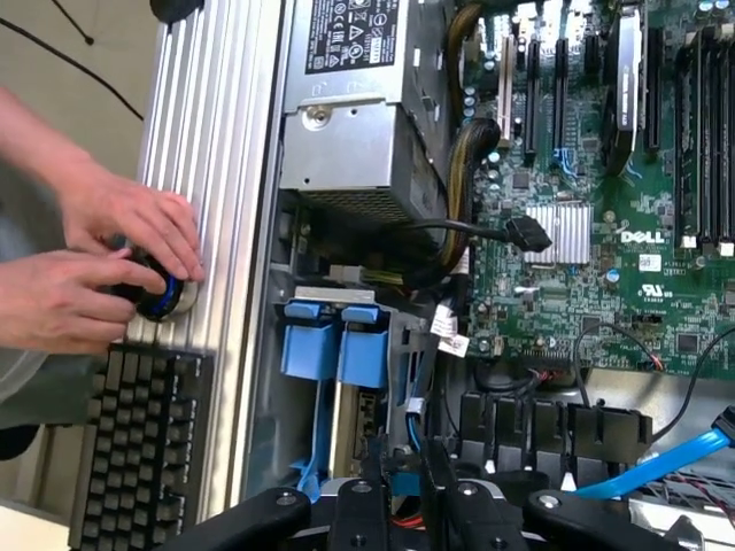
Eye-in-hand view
Could you check if the power supply near (350,126) is closer to the camera than 100 millimeters? (Y/N)

N

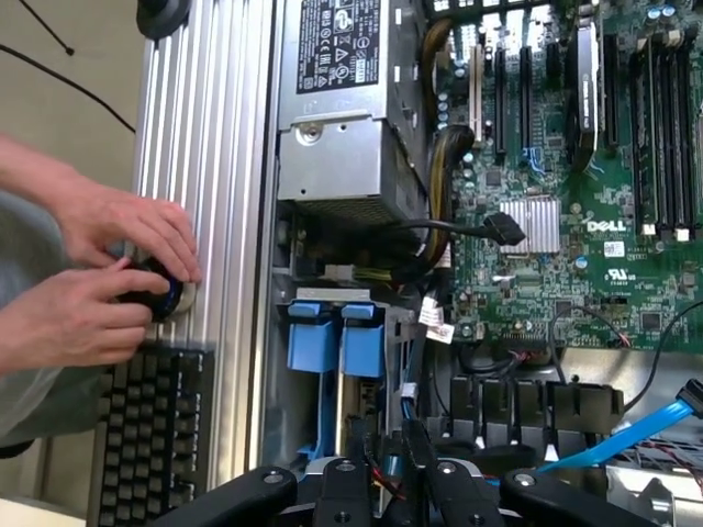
Could you check if the motherboard near (571,220) is closer to the camera than 150 millimeters? (Y/N)

N

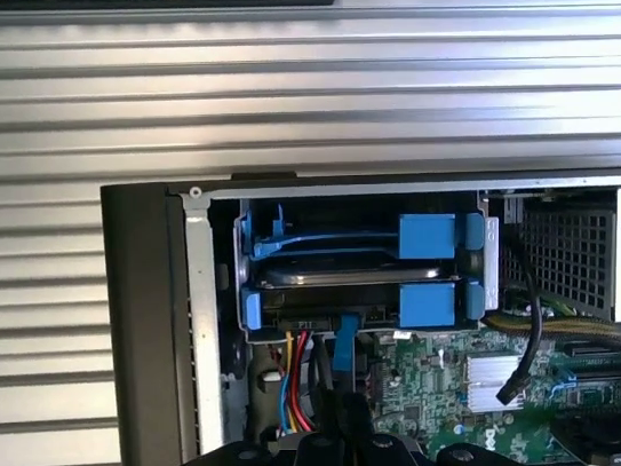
Could you check if the point at (552,29) is closer to the camera than 200 millimeters? (Y/N)

N

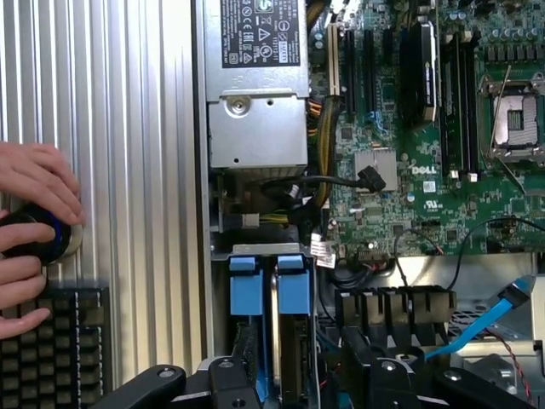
Could you check if the point at (194,334) is closer to the camera than 770 millimeters? (Y/N)

Y

